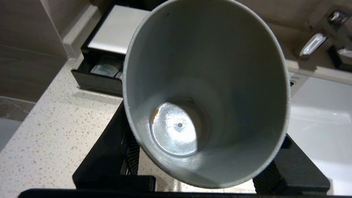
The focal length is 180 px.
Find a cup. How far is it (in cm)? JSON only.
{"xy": [204, 93], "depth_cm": 12.1}
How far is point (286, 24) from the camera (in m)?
0.480
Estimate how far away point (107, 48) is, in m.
0.316
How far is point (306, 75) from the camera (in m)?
0.469
